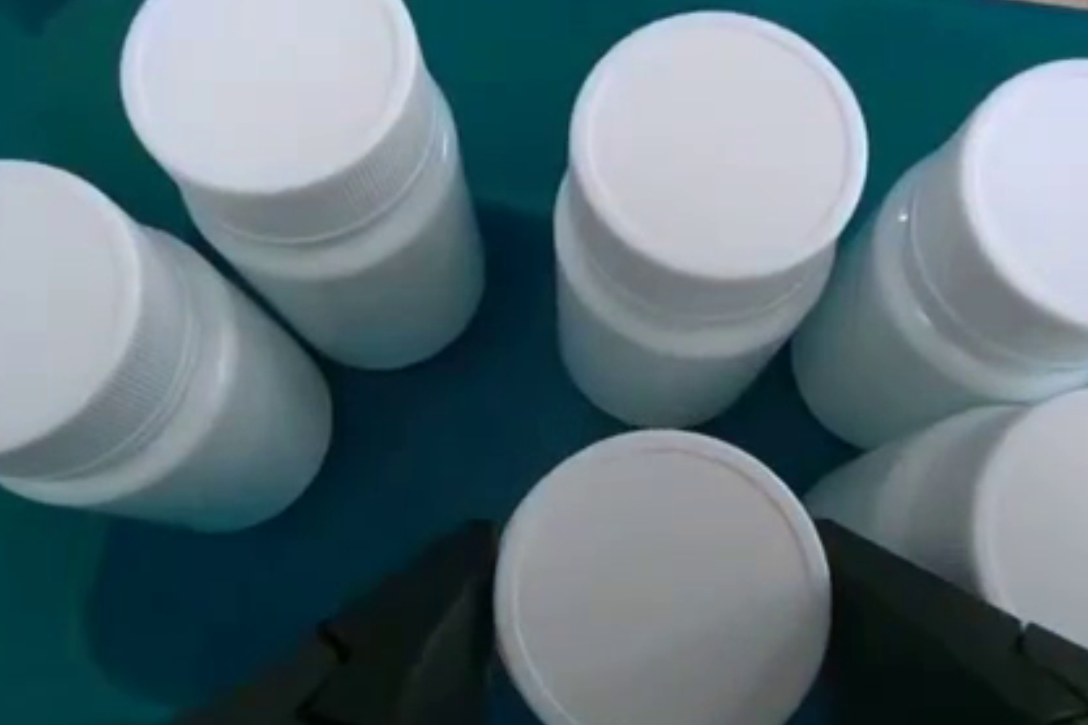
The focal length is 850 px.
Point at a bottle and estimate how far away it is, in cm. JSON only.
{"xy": [285, 103], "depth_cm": 9.9}
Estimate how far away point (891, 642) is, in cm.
8.1
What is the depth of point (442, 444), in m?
0.164
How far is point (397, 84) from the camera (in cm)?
10.0
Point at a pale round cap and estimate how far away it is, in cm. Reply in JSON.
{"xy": [6, 316], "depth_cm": 9.3}
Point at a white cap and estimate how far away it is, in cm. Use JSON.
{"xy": [661, 567], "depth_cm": 9.0}
